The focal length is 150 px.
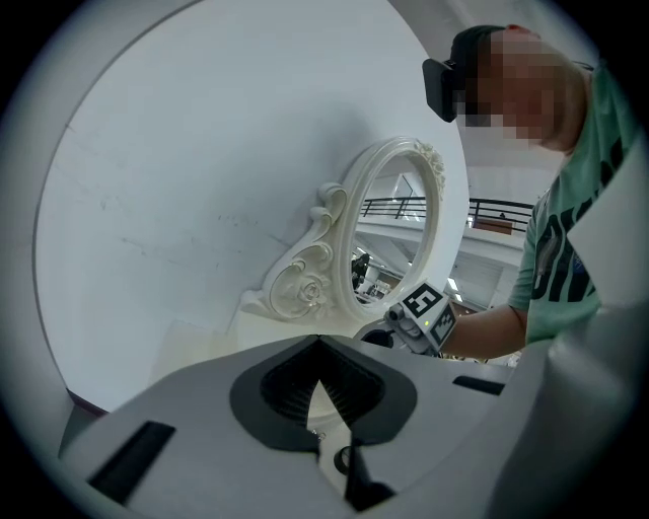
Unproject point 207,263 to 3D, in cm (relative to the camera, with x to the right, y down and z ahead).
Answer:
(-21.0, 0.6, 24.1)

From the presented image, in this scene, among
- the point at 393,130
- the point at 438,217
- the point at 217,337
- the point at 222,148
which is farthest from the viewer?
the point at 438,217

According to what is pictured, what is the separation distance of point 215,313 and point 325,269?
252 mm

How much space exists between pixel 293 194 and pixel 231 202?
11.6 cm

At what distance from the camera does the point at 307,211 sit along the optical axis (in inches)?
12.00

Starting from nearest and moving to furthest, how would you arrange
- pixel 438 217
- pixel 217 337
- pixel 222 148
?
pixel 222 148
pixel 217 337
pixel 438 217

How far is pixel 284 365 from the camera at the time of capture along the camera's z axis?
6.5 cm

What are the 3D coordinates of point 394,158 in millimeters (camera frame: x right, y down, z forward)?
(216, -304, 387)

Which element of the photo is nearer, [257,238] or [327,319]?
[257,238]

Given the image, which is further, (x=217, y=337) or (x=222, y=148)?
(x=217, y=337)

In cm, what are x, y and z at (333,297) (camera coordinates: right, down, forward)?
(2.5, 9.5, 37.5)

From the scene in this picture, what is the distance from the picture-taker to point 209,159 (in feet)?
0.641

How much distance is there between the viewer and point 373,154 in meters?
0.317

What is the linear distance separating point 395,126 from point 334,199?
34.2 centimetres

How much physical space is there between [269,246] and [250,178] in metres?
0.131

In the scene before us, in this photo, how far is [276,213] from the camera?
0.279 meters

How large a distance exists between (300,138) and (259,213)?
6.81 inches

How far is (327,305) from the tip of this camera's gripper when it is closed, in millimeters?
271

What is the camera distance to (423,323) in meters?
0.183

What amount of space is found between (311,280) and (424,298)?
0.716ft

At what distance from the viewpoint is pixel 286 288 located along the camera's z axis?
30.1cm

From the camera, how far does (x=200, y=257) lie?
0.762 feet

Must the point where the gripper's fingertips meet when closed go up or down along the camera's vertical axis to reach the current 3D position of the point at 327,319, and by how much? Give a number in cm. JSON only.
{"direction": "down", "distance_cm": 10.6}

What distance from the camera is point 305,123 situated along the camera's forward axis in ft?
0.823

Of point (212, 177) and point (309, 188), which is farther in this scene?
point (309, 188)

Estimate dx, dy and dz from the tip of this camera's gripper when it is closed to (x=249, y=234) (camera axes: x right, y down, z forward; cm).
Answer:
(-14.3, -10.0, 15.6)

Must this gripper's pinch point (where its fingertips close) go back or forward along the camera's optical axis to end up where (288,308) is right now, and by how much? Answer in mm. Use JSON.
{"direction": "forward", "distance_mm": 205}
